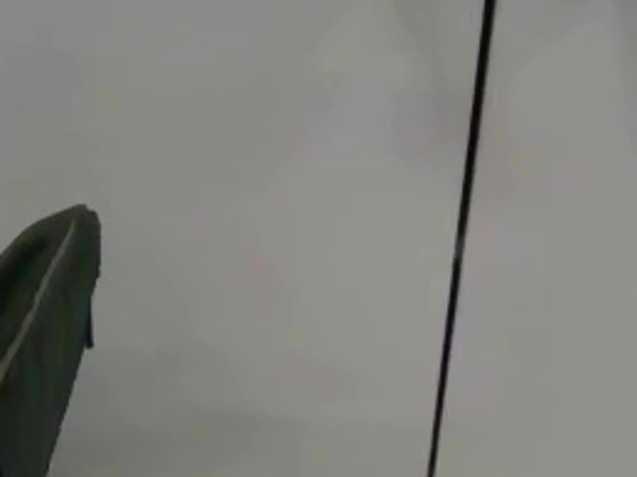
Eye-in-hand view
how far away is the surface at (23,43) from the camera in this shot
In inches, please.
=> About 12.5 in
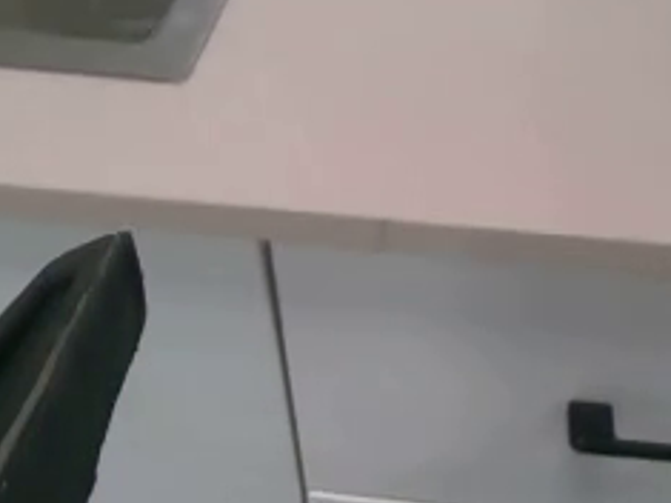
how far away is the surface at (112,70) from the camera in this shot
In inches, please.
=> About 14.0 in
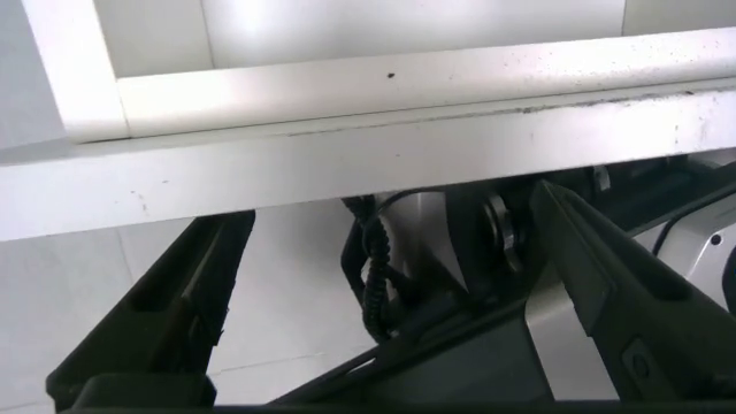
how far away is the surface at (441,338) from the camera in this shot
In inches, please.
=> About 10.1 in
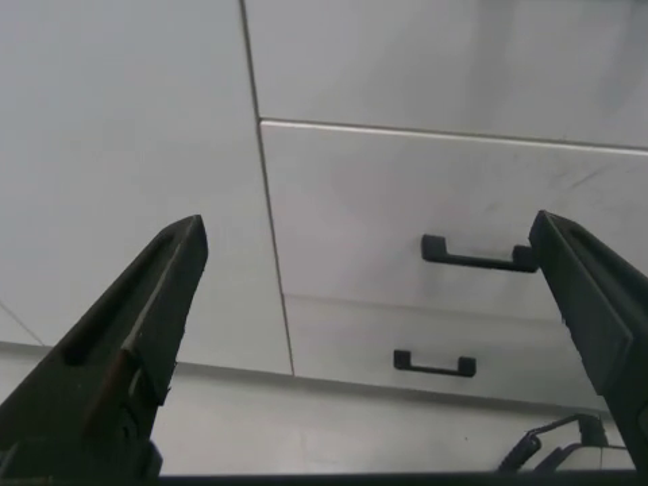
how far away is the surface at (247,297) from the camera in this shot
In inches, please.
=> About 19.3 in
